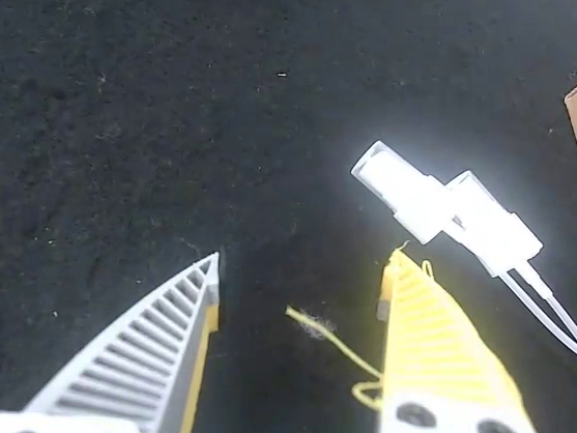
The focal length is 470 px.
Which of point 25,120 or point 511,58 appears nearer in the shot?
point 25,120

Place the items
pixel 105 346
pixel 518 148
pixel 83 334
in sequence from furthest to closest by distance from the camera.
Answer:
1. pixel 518 148
2. pixel 83 334
3. pixel 105 346

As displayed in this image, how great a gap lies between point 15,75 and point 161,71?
0.053m

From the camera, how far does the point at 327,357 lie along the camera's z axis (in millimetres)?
167

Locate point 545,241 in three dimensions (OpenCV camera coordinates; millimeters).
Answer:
(115, 11, 216)

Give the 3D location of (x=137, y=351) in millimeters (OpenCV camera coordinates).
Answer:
(-29, 26, 91)

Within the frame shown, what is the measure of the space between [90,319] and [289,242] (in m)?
0.073

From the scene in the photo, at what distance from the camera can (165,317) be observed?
103 mm

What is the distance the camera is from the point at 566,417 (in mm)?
183

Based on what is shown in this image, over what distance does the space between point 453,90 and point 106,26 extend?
164 millimetres

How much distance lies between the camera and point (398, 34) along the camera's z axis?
0.785 feet

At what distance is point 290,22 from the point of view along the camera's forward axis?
0.723 feet

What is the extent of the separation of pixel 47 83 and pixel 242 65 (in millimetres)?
78

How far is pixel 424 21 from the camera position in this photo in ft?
0.818

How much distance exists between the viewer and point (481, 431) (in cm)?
7.9

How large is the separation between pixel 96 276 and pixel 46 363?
0.029m

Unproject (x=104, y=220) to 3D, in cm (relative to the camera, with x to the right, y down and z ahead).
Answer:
(-6.3, 0.1, 16.1)

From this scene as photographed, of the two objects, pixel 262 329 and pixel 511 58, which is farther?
pixel 511 58

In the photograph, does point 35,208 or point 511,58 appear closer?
point 35,208

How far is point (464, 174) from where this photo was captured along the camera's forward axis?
20.1 centimetres

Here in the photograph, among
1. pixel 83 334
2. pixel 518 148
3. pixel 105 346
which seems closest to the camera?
pixel 105 346

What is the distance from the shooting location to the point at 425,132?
0.220m

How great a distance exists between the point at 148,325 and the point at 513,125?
0.210 meters
